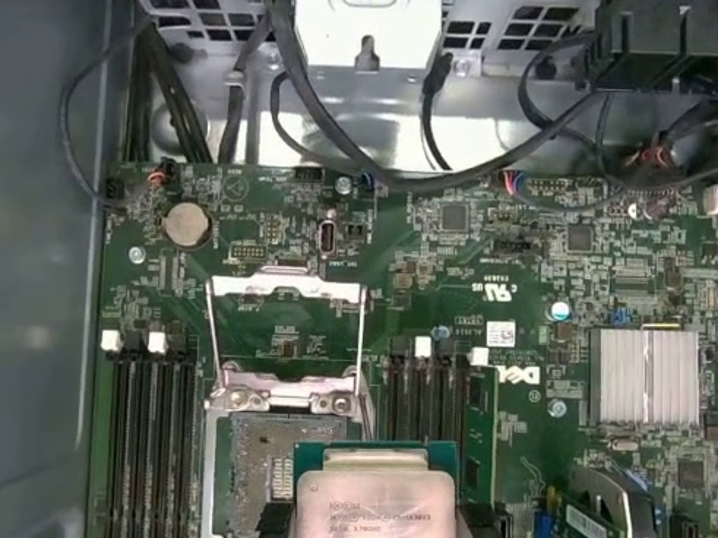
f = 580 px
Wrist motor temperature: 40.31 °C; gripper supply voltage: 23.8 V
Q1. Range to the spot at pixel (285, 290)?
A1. 26.0 centimeters.

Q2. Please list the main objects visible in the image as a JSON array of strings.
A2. ["green motherboard", "processor", "CPU socket", "memory slots", "silver heatsink", "coin cell battery", "black cables", "metal chassis"]

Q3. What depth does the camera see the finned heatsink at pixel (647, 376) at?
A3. 25.3 centimeters.

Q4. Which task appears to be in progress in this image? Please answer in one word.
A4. Assembly

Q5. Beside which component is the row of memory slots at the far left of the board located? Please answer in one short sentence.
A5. The row of memory slots is next to the CPU socket.

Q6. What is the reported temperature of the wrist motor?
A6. 40.31 °C

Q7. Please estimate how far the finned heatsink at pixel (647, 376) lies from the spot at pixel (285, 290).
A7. 16.3 centimeters.

